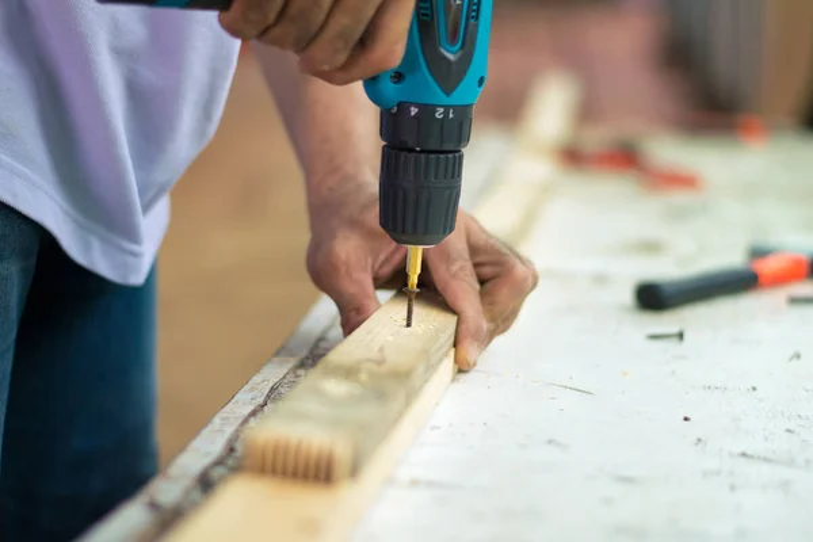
What's the depth to the drill chuck at (422,171)? I need it in centimeters. Tell me briefly. -> Depth: 75.9cm.
I want to know how far the spot at (647,343) is from the camera. I need it in centimeters. Answer in a sentence. -> That's 90.5cm.
What's the range from the camera to the spot at (54,46)? I need it in centimeters. Answer in a sentence. -> I'd estimate 77.4cm.
